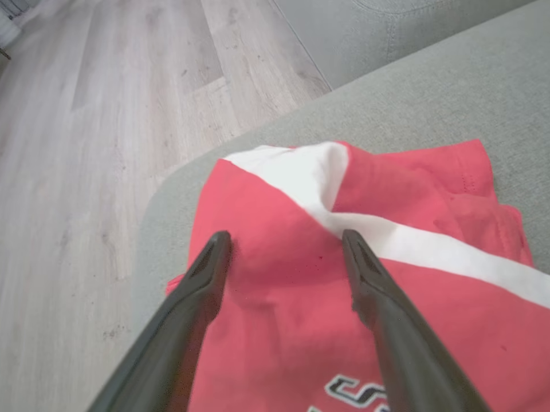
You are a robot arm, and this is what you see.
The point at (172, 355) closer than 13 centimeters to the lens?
yep
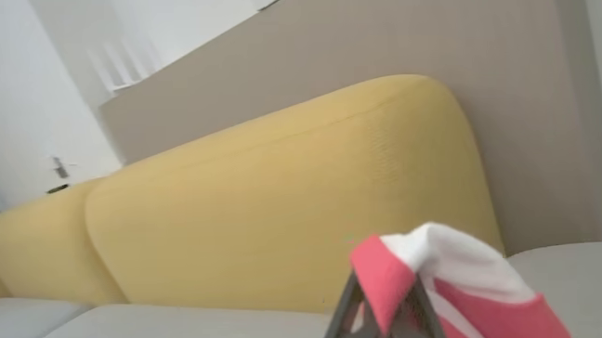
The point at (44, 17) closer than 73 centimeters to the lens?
nope
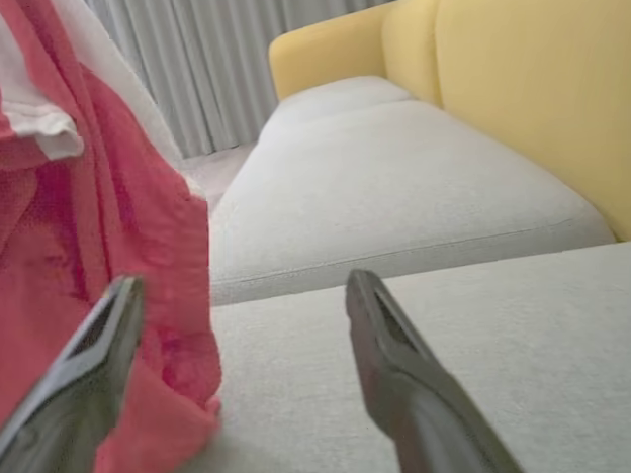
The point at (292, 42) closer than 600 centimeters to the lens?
yep
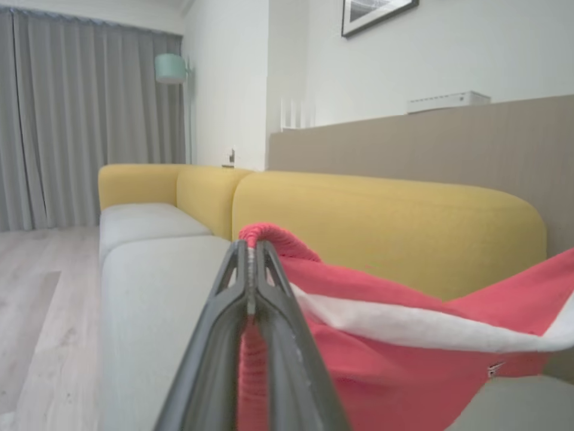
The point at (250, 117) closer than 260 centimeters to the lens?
yep
